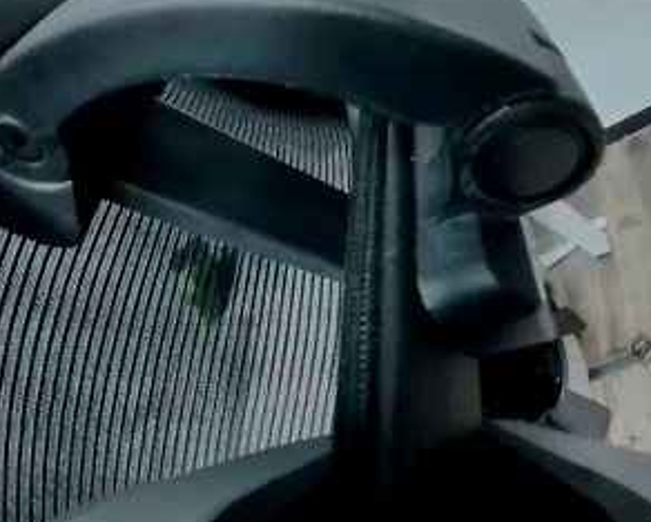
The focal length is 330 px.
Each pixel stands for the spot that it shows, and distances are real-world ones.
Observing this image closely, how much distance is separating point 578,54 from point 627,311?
788 millimetres

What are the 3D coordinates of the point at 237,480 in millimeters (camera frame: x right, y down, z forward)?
(-22, 48, 69)

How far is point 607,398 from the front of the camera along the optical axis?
72.0 cm

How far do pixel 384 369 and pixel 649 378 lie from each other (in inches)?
41.83

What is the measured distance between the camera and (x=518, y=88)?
5.3cm

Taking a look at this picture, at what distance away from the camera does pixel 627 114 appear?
30.05 inches

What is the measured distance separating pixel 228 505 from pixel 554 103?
0.103m

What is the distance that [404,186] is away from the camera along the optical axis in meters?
0.083

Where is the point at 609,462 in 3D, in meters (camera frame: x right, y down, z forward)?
(0.064, 0.049, 0.054)

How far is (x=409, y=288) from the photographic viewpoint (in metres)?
0.078

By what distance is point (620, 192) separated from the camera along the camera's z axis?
2.670 ft

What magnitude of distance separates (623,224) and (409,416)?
3.827 feet

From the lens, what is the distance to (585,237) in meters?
0.803

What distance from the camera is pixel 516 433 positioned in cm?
7.7

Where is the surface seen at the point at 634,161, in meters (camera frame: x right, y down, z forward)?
(0.985, -0.345, 0.782)

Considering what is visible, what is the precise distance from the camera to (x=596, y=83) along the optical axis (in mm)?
741
